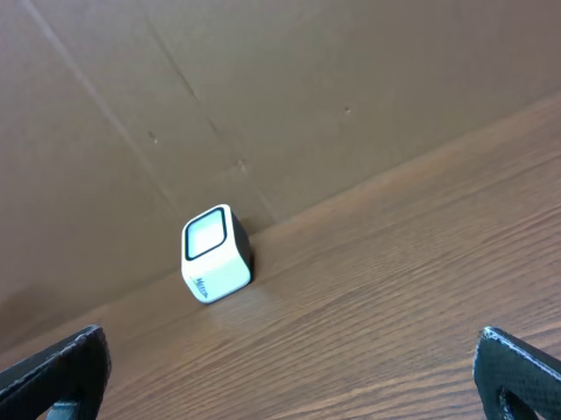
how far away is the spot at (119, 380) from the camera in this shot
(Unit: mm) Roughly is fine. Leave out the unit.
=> 501
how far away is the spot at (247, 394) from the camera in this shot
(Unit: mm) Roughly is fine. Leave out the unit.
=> 360
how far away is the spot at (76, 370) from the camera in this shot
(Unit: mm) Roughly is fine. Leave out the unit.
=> 83
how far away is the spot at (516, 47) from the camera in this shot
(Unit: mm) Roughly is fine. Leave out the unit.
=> 522
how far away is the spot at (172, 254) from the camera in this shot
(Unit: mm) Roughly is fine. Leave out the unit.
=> 725
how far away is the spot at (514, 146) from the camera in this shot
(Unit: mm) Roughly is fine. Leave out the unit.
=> 475
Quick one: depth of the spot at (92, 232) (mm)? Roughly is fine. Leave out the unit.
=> 717
